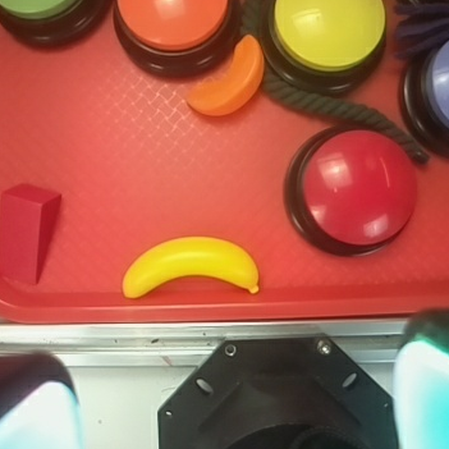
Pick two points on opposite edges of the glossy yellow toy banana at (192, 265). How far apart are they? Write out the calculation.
True size ≈ 8.2 cm
Endpoints: (128, 269), (255, 263)
Size in pixels = √((255 − 128)² + (269 − 263)²) = 127 px
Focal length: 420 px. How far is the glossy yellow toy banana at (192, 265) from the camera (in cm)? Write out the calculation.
Distance from the camera = focal length × true size / size in pixels = 420 × 8.2 / 127 = 27.1 cm
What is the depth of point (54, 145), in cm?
28.5
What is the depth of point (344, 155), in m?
0.263
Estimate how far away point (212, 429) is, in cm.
24.0
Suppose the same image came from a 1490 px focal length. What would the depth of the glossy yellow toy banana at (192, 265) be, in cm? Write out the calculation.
Distance from the camera = focal length × true size / size in pixels = 1490 × 8.2 / 127 = 96.2 cm
